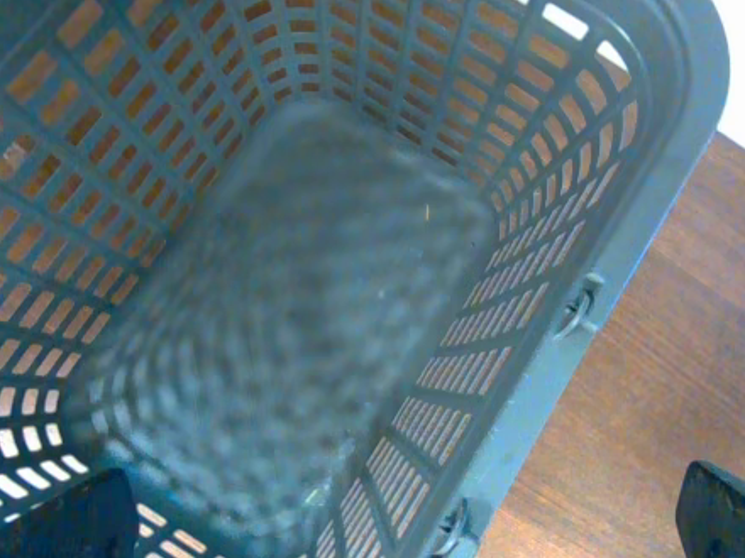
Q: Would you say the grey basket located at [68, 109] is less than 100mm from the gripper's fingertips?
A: No.
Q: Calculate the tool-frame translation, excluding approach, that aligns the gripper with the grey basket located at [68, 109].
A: 186mm left and 37mm up.
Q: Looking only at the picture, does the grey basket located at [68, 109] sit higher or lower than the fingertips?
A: Higher.
